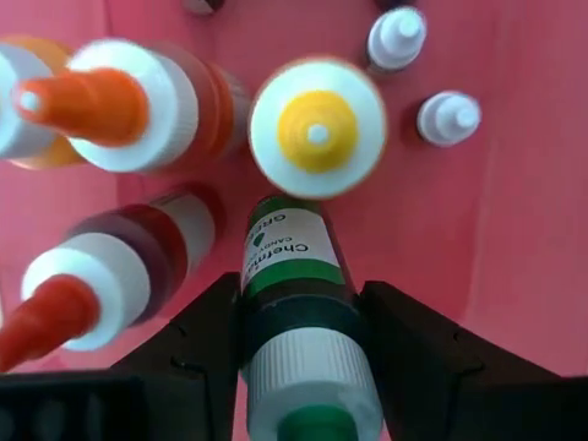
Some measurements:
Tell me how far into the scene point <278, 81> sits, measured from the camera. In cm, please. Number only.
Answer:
8.3
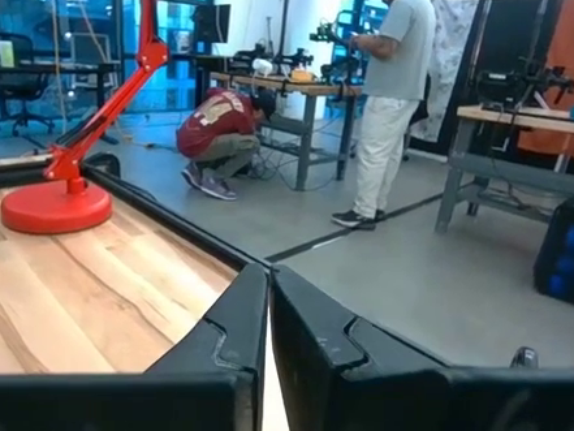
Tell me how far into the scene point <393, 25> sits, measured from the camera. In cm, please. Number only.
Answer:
206.0
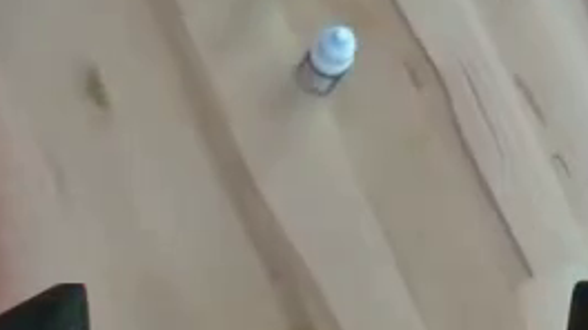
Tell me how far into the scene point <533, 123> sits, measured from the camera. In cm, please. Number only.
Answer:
34.7
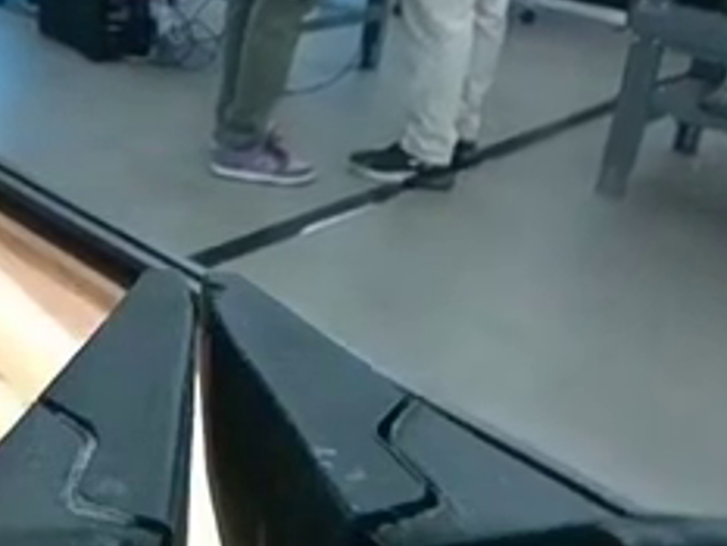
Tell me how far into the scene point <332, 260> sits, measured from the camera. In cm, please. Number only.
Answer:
216.8
